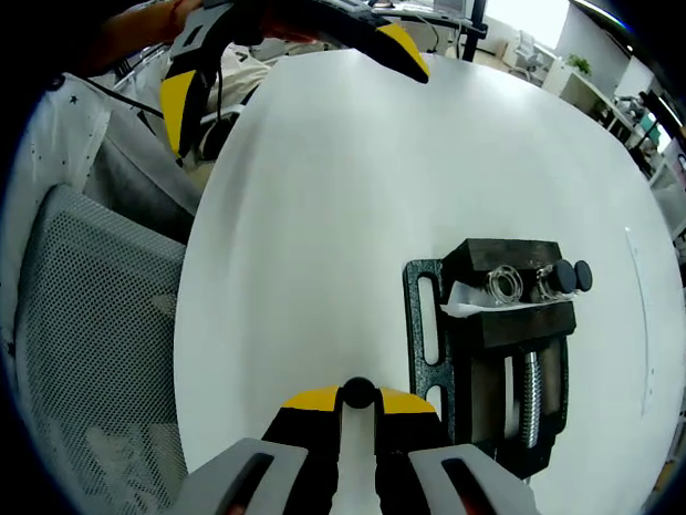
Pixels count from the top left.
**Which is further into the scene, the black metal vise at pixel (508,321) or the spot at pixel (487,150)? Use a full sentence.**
Of the black metal vise at pixel (508,321) and the spot at pixel (487,150), the one with the larger depth is the spot at pixel (487,150).

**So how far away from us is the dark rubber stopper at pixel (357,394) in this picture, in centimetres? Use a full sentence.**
The distance from the camera to the dark rubber stopper at pixel (357,394) is 10.4 centimetres.

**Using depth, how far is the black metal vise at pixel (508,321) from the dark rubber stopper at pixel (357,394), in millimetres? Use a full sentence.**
The real-world distance between the black metal vise at pixel (508,321) and the dark rubber stopper at pixel (357,394) is approximately 87 millimetres.

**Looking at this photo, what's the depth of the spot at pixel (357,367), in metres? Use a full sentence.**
The spot at pixel (357,367) has a depth from the camera of 0.132 metres.

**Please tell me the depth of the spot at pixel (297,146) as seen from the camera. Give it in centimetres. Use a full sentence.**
Relative to the camera, the spot at pixel (297,146) sits at a depth of 21.5 centimetres.

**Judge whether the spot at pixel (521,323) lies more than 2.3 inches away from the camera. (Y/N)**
Y

